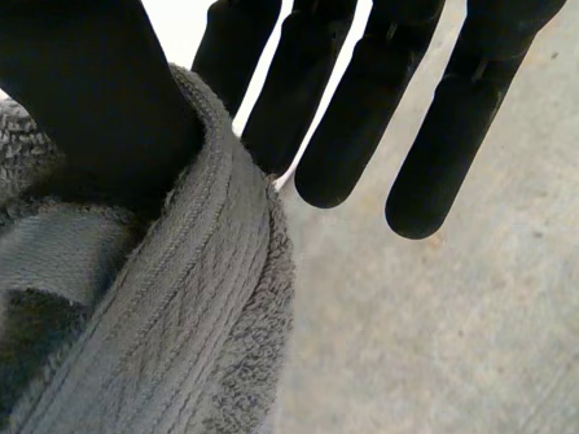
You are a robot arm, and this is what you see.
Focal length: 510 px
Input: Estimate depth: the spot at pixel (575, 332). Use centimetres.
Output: 65 centimetres
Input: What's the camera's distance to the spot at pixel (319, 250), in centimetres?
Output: 91 centimetres
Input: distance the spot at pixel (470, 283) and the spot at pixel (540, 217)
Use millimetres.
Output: 130 millimetres
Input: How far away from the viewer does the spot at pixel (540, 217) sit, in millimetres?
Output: 723 millimetres
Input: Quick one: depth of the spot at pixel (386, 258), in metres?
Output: 0.83 metres
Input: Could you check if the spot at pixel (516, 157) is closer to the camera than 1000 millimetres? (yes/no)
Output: yes
